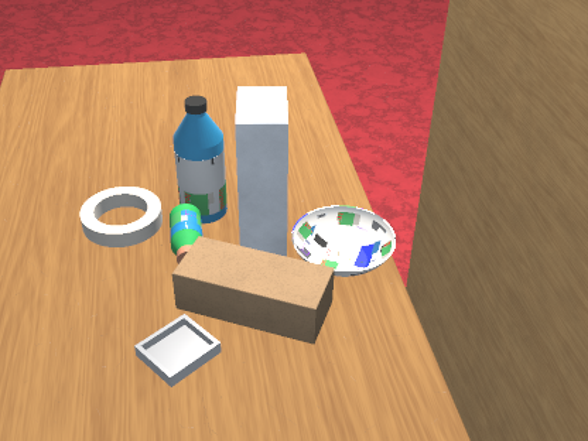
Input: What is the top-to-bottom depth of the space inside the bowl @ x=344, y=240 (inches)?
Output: 1.5
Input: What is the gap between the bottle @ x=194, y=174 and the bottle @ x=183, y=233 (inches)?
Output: 0.3
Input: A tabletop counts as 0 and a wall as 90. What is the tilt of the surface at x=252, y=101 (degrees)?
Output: 0
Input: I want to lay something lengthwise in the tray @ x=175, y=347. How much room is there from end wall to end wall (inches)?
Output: 2.5
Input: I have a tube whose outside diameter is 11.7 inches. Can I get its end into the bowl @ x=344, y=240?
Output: No
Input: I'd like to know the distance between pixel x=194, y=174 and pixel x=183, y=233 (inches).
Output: 3.5
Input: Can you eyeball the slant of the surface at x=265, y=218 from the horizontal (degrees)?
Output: 90
